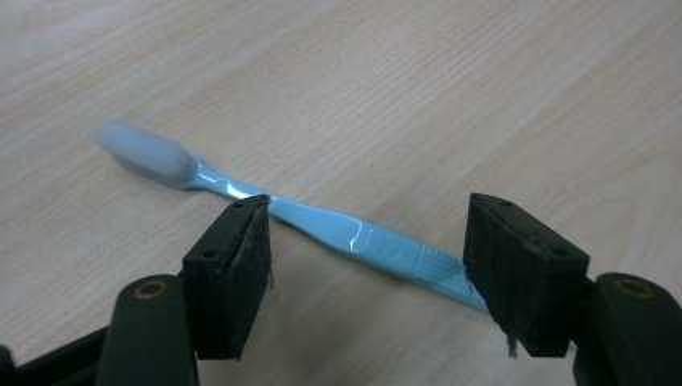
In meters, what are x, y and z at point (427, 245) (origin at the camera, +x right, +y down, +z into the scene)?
(0.027, 0.016, 0.109)

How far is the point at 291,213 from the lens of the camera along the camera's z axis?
0.109m

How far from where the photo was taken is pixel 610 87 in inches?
5.49

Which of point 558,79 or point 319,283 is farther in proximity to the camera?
point 558,79

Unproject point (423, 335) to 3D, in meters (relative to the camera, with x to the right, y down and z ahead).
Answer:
(0.026, 0.044, 0.109)

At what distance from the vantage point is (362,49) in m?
0.130

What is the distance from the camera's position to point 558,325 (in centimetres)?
6.7

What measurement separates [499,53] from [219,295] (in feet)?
0.439

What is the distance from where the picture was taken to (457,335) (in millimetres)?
110

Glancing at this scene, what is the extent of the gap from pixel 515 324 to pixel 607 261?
0.250 ft

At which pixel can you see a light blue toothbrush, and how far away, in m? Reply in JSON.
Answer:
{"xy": [354, 237], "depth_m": 0.107}

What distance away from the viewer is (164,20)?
123 millimetres

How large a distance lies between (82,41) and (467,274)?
14.9cm

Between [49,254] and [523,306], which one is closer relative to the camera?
[523,306]

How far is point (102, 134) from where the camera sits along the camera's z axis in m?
0.104

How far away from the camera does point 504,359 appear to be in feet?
0.361

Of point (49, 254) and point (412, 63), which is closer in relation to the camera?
point (49, 254)

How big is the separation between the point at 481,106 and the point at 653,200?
7.4cm
